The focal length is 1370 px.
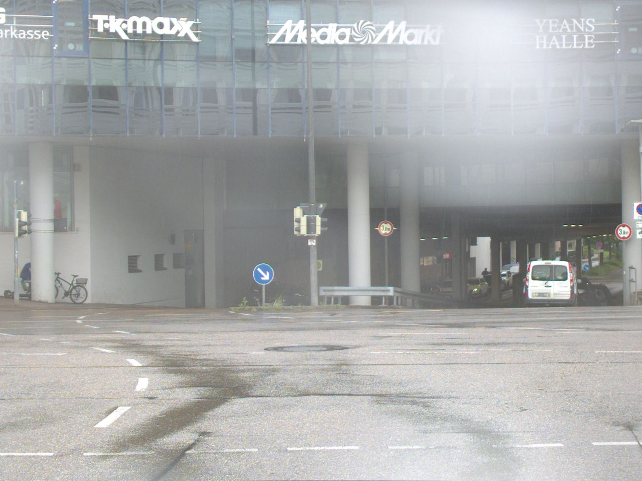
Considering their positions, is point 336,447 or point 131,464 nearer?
point 131,464

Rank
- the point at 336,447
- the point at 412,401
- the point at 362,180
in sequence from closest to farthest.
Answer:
1. the point at 336,447
2. the point at 412,401
3. the point at 362,180

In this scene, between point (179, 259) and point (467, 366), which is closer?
point (467, 366)

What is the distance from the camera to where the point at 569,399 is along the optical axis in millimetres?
12619

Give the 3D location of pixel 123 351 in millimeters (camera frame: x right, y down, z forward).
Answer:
(-2887, 1619, 20144)

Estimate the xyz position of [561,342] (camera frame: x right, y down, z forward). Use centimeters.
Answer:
(352, 149, 2010)

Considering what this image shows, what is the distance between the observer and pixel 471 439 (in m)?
10.1

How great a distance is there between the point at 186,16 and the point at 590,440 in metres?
38.2

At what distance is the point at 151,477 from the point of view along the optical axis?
339 inches

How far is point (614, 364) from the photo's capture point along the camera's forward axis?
645 inches

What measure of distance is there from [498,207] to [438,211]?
9.94 feet

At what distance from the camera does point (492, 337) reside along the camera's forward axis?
2162 cm

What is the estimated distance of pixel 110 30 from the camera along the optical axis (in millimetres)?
44303

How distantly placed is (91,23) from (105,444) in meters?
38.7

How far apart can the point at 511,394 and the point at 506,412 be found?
1.44m

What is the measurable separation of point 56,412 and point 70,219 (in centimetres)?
3608

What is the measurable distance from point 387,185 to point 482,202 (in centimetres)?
421

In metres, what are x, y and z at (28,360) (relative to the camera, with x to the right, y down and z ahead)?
(-3.99, 1.63, 18.78)

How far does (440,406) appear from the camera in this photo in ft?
40.4

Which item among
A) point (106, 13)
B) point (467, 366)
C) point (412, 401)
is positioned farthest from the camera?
point (106, 13)

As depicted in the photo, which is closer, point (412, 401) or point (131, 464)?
point (131, 464)

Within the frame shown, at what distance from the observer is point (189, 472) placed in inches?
346

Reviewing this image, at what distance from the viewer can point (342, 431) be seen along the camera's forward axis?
10644 millimetres
